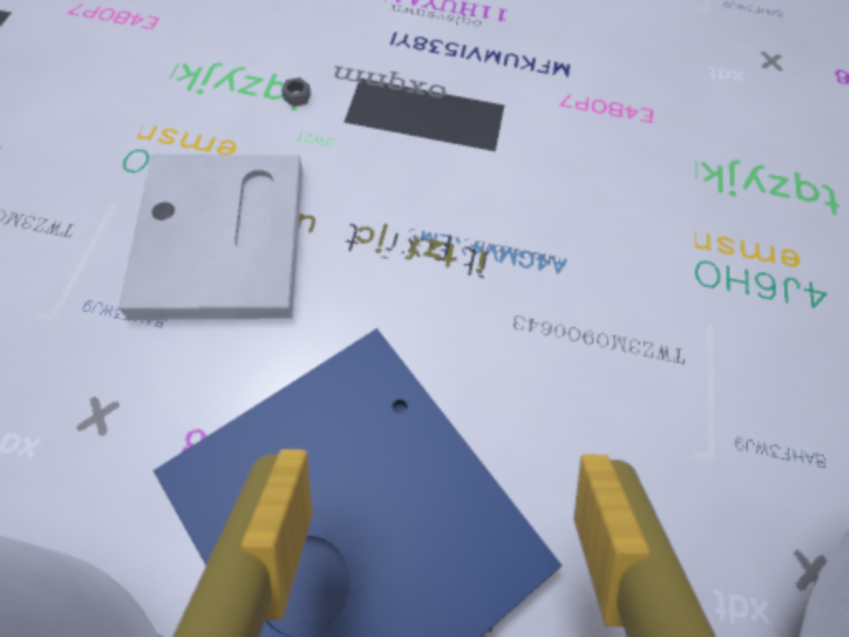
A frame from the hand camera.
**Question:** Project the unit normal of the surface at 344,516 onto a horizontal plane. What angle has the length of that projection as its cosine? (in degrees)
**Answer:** 90

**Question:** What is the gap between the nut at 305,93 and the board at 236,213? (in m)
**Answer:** 0.040

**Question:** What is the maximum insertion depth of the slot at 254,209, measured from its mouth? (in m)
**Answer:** 0.004

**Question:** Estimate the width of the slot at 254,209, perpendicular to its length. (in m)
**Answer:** 0.014

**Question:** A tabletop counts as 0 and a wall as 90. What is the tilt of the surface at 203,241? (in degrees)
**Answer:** 0

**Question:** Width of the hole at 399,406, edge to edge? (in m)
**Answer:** 0.006

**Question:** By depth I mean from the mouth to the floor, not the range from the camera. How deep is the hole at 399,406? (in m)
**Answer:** 0.007

